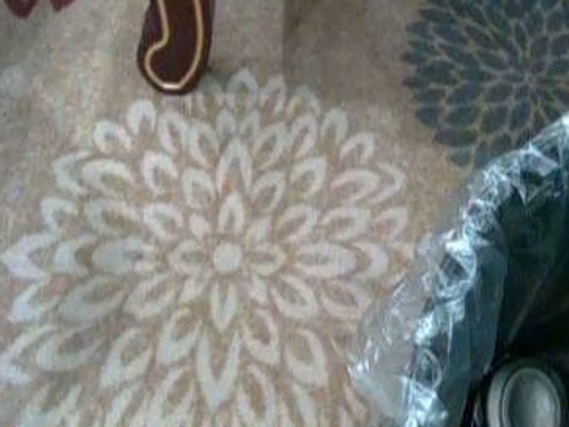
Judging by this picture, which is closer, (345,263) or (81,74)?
(345,263)

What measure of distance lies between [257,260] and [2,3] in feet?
1.49

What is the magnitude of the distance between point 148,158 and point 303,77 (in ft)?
0.70

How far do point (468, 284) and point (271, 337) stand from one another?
1.219 feet

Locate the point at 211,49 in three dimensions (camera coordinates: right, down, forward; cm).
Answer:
(-9.2, -16.2, 72.3)

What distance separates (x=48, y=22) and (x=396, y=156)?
0.47 m

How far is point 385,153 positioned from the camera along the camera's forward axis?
0.64 meters

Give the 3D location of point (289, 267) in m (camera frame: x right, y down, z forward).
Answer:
(0.007, 0.045, 0.567)

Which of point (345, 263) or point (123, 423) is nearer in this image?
point (123, 423)

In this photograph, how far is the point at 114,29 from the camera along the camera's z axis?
0.74 metres

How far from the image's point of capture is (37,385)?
0.51m

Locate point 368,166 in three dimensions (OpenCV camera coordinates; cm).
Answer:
(10.4, -4.4, 63.0)

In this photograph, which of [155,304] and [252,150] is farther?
[252,150]

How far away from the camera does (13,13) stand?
749 millimetres

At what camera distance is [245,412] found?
1.616 ft

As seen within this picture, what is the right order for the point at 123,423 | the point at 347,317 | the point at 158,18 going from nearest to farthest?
the point at 123,423, the point at 347,317, the point at 158,18

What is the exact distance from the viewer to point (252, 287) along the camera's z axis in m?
0.56

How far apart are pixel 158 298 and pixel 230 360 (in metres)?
0.09

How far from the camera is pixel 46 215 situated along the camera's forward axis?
0.60 meters

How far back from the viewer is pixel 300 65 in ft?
2.33

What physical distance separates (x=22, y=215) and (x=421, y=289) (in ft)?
1.75

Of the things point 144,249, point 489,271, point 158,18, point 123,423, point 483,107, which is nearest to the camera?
point 489,271

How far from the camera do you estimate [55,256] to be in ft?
1.89
